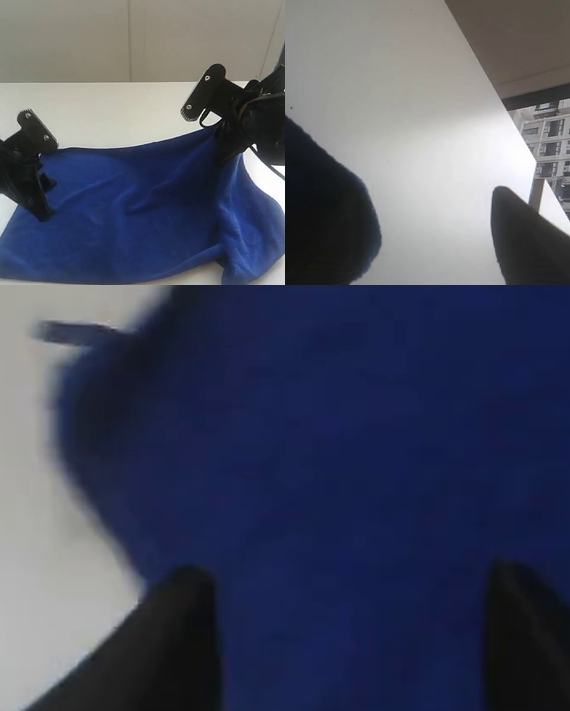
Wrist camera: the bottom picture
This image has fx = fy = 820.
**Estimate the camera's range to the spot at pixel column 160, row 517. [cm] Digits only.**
21.0

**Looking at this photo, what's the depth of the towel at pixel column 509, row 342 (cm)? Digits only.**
18.1

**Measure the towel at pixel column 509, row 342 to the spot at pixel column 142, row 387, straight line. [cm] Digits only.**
9.7

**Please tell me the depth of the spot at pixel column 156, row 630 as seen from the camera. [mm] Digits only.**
97

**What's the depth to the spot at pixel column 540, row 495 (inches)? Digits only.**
6.8

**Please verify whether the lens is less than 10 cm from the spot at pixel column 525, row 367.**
No

